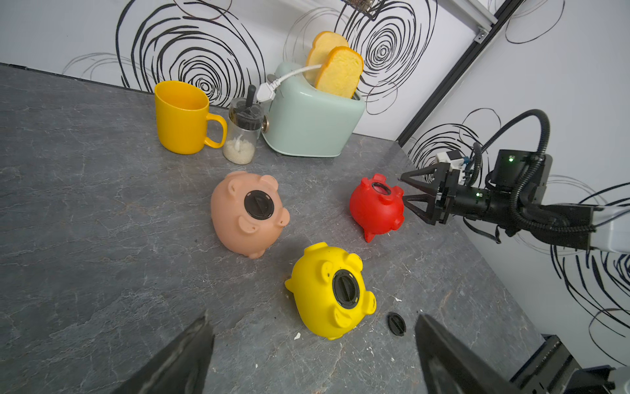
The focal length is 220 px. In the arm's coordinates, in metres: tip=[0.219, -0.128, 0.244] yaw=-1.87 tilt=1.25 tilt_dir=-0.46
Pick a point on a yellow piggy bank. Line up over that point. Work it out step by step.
Yellow piggy bank: pixel (326, 286)
Spot straight below the gripper: (227, 383)
Offset right in the image ≈ 0.086 m
Offset up in the image ≈ 0.084 m
Image right, in the arm's axes = (cos(yaw), sin(yaw)) = (cos(-1.87), sin(-1.87)) = (-0.295, -0.956)
Image up, in the arm's axes = (-sin(yaw), cos(yaw)) = (0.956, -0.295)
Move = offset right × image right + offset up × image up = 0.086 × (-0.295, -0.956) + 0.084 × (0.956, -0.295) = (0.055, -0.107) m
New position = tip + move = (0.219, -0.128) + (0.055, -0.107) = (0.274, -0.235) m
Distance to move = √(0.055² + (-0.107)²) = 0.120 m
Lined up already (within 0.02 m)? 0.120 ≥ 0.02, so no
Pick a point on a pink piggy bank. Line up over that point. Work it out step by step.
Pink piggy bank: pixel (250, 216)
Spot straight below the gripper: (227, 383)
Offset right in the image ≈ -0.022 m (measured in the arm's xy plane; from this camera angle, the point appears right of the landing spot)
Offset up in the image ≈ 0.157 m
Image right, in the arm's axes = (cos(yaw), sin(yaw)) = (cos(-1.87), sin(-1.87)) = (-0.295, -0.956)
Image up, in the arm's axes = (-sin(yaw), cos(yaw)) = (0.956, -0.295)
Move = offset right × image right + offset up × image up = -0.022 × (-0.295, -0.956) + 0.157 × (0.956, -0.295) = (0.157, -0.025) m
New position = tip + move = (0.219, -0.128) + (0.157, -0.025) = (0.376, -0.153) m
Distance to move = √(0.157² + (-0.025)²) = 0.159 m
Lined up already (within 0.02 m)? 0.159 ≥ 0.02, so no
